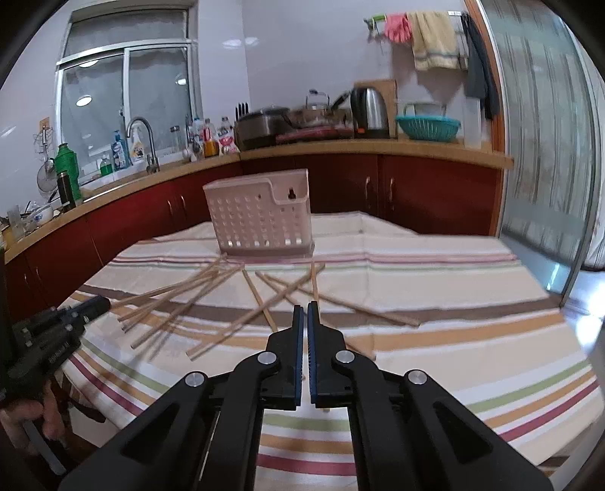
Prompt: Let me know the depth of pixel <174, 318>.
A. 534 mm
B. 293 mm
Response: B. 293 mm

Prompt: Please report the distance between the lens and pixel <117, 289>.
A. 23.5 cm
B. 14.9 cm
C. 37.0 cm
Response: C. 37.0 cm

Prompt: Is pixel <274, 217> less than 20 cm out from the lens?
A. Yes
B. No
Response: B. No

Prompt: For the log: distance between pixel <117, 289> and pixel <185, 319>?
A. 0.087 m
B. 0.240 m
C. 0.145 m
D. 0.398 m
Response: B. 0.240 m

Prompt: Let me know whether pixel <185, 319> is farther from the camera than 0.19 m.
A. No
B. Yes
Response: B. Yes

